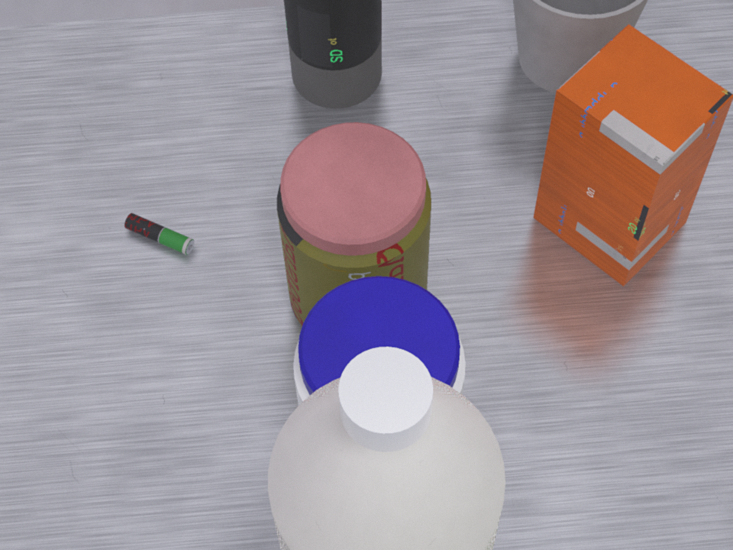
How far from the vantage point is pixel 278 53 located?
2.873 feet

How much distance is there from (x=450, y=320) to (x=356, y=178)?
111mm

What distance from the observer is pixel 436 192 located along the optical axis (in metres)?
0.820

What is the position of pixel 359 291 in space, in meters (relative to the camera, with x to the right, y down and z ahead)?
(-0.003, 0.008, 0.611)

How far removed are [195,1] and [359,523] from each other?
1.536m

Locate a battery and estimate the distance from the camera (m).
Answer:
(159, 234), 0.796 m

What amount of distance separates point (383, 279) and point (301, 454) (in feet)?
0.552

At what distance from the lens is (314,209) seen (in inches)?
26.30

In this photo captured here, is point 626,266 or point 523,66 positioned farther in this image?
point 523,66

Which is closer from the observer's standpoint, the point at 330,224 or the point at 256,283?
the point at 330,224

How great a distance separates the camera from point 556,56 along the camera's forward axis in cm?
81.4

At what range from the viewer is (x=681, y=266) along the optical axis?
79.1 cm

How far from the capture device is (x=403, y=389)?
41.5cm

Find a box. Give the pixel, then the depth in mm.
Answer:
(628,152), 686 mm

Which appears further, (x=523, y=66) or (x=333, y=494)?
(x=523, y=66)

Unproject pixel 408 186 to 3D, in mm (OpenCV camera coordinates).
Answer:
(22, -45, 674)

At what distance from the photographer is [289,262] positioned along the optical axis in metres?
0.712

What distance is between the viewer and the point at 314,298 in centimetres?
71.7

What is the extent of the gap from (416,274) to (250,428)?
131 millimetres
